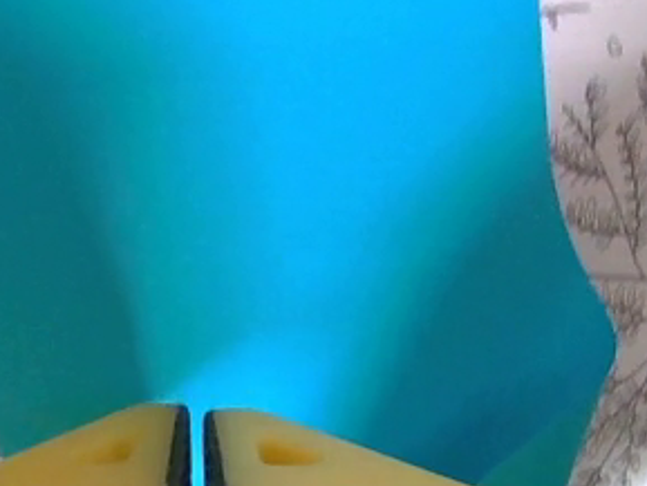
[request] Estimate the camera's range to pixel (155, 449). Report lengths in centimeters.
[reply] Pixel (155, 449) lies at roughly 8.1 cm from the camera.
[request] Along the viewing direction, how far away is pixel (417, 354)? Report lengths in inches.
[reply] The camera is separated from pixel (417, 354) by 5.1 in.
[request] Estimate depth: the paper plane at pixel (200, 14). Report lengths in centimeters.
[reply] Measured from the camera, the paper plane at pixel (200, 14) is 9.3 cm away.
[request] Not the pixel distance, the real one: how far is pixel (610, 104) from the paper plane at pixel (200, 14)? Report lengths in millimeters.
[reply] The distance from pixel (610, 104) to the paper plane at pixel (200, 14) is 89 mm.
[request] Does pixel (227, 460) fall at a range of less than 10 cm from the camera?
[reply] yes
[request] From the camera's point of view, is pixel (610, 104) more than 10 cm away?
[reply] yes
